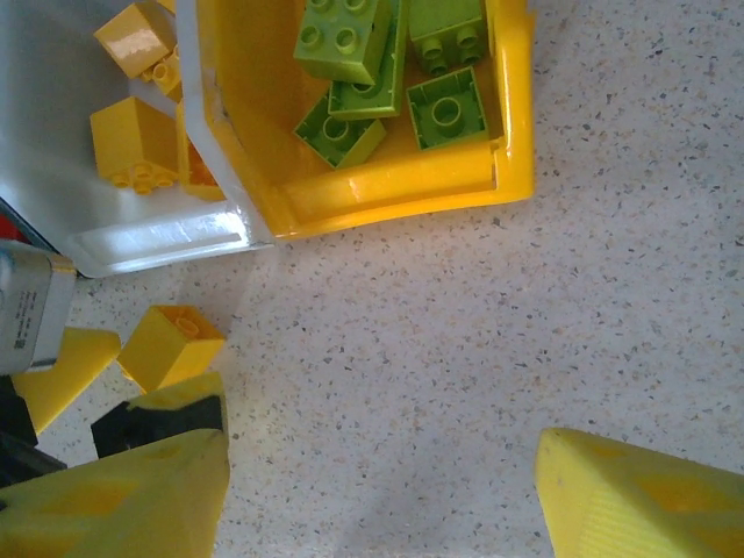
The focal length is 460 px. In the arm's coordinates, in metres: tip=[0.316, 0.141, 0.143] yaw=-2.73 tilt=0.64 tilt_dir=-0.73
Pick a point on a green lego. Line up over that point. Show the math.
Green lego: pixel (342, 37)
Where the gripper would land: (460, 384)
Offset right in the picture ≈ -0.034 m
Offset up in the picture ≈ 0.142 m
Picture right, in the arm's axes = (cos(yaw), sin(yaw)) = (cos(-2.73), sin(-2.73)) = (-0.916, -0.400)
Picture up, in the arm's axes = (-sin(yaw), cos(yaw)) = (0.400, -0.916)
Move = offset right × picture right + offset up × picture up = -0.034 × (-0.916, -0.400) + 0.142 × (0.400, -0.916) = (0.088, -0.116) m
Goal = tip + move = (0.316, 0.141) + (0.088, -0.116) = (0.404, 0.025) m
Length of the move = √(0.088² + (-0.116)²) = 0.146 m
Lined up before the move (within 0.02 m)? 0.146 ≥ 0.02, so no
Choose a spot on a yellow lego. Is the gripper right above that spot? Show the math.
Yellow lego: pixel (133, 134)
Where the gripper would land: (460, 384)
Offset right in the picture ≈ -0.165 m
Offset up in the picture ≈ 0.133 m
Picture right, in the arm's axes = (cos(yaw), sin(yaw)) = (cos(-2.73), sin(-2.73)) = (-0.916, -0.400)
Picture up, in the arm's axes = (-sin(yaw), cos(yaw)) = (0.400, -0.916)
Move = offset right × picture right + offset up × picture up = -0.165 × (-0.916, -0.400) + 0.133 × (0.400, -0.916) = (0.204, -0.056) m
Goal = tip + move = (0.316, 0.141) + (0.204, -0.056) = (0.520, 0.085) m
Length of the move = √(0.204² + (-0.056)²) = 0.212 m
Lined up (within 0.02 m)? 0.212 ≥ 0.02, so no
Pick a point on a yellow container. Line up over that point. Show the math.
Yellow container: pixel (249, 95)
Where the gripper would land: (460, 384)
Offset right in the picture ≈ -0.077 m
Offset up in the picture ≈ 0.126 m
Picture right, in the arm's axes = (cos(yaw), sin(yaw)) = (cos(-2.73), sin(-2.73)) = (-0.916, -0.400)
Picture up, in the arm's axes = (-sin(yaw), cos(yaw)) = (0.400, -0.916)
Move = offset right × picture right + offset up × picture up = -0.077 × (-0.916, -0.400) + 0.126 × (0.400, -0.916) = (0.121, -0.085) m
Goal = tip + move = (0.316, 0.141) + (0.121, -0.085) = (0.437, 0.056) m
Length of the move = √(0.121² + (-0.085)²) = 0.148 m
Lined up before the move (within 0.02 m)? 0.148 ≥ 0.02, so no
